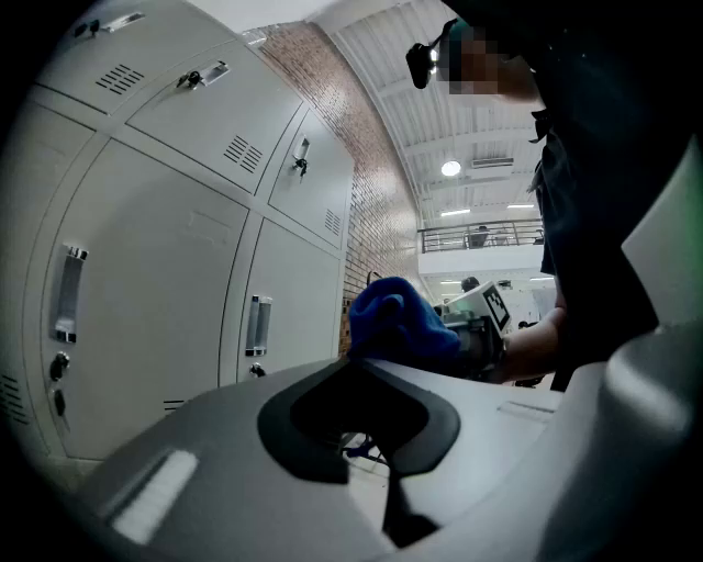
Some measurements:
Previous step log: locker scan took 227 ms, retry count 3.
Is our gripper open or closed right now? I can't tell for sure, since the gripper's jaws aren't clearly visible in this view.
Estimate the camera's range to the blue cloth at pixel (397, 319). 11 cm
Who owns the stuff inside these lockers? Can't tell who owns it from a photo.
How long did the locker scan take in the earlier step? The locker scan took 227 ms.
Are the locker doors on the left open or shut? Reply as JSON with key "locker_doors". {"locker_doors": "shut"}
